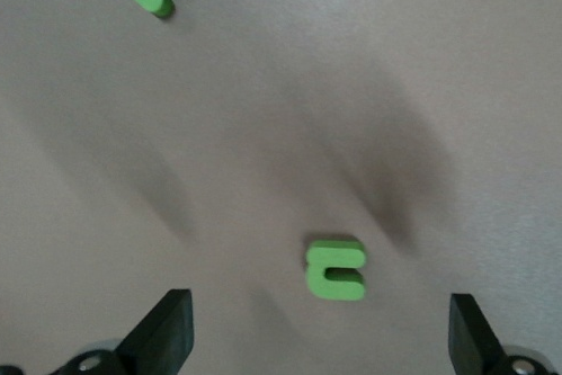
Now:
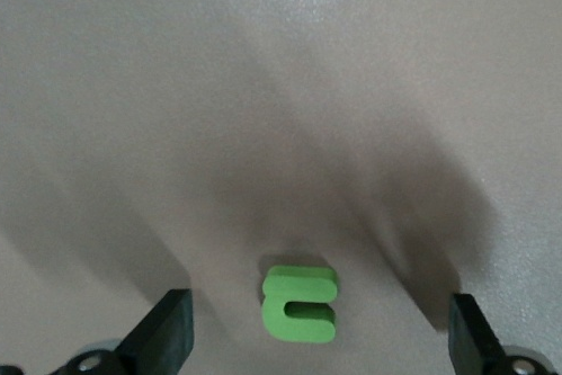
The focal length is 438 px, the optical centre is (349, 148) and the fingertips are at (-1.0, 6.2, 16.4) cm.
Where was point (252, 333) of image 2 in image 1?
[298, 295]
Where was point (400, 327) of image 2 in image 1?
[418, 289]
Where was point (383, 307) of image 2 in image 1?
[403, 273]
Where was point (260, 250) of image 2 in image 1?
[302, 228]
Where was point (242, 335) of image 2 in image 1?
[291, 296]
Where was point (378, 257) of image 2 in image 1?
[396, 233]
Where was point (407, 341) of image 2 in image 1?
[424, 301]
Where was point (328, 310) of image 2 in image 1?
[357, 274]
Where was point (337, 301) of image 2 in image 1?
[365, 267]
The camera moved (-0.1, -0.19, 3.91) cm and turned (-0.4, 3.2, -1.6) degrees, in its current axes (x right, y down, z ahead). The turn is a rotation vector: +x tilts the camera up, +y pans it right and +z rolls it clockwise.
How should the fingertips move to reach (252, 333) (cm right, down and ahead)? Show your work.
Match in image 1: (298, 295)
Lens distortion: small
Corrected for the turn = (298, 295) rotated by (0.4, -3.2, 1.6) degrees = (269, 291)
Parallax in y = 291 − 333 = -42 px
Pixels from centre = 291 − 148 = 143 px
Depth = (focal length × move down − pixels from centre × move ahead) ÷ parallax = (438 × (-0.19) − 143 × 3.91) ÷ (-42) = (-83.22 − 559.13) ÷ (-42) = -642.35 ÷ (-42) = 15.3 cm
Right of the camera = (x − centre x) × depth ÷ focal length = (252 − 349) × 15.3 ÷ 438 = -3.4 cm
Down from the camera = (y − centre y) × depth ÷ focal length = (333 − 148) × 15.3 ÷ 438 = 6.5 cm
From the fingertips = (right, down, depth) − fingertips = (-3.4, 6.5, 15.3) − (-1.0, 6.2, 16.4) = (-2.4, 0.3, -1.1) cm
Between the fingers? maybe
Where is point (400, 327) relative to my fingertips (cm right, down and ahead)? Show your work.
Match in image 1: (418, 289)
Lens distortion: small
Corrected for the turn = (418, 289) rotated by (0.4, -3.2, 1.6) degrees = (389, 286)
Parallax in y = 286 − 327 = -41 px
Pixels from centre = 286 − 148 = 138 px
Depth = (focal length × move down − pixels from centre × move ahead) ÷ parallax = (438 × (-0.19) − 138 × 3.91) ÷ (-41) = (-83.22 − 539.58) ÷ (-41) = -622.8 ÷ (-41) = 15.2 cm
Right of the camera = (x − centre x) × depth ÷ focal length = (400 − 349) × 15.2 ÷ 438 = 1.8 cm
Down from the camera = (y − centre y) × depth ÷ focal length = (327 − 148) × 15.2 ÷ 438 = 6.2 cm
From the fingertips = (right, down, depth) − fingertips = (1.8, 6.2, 15.2) − (-1.0, 6.2, 16.4) = (2.8, 0.0, -1.2) cm
Between the fingers? maybe
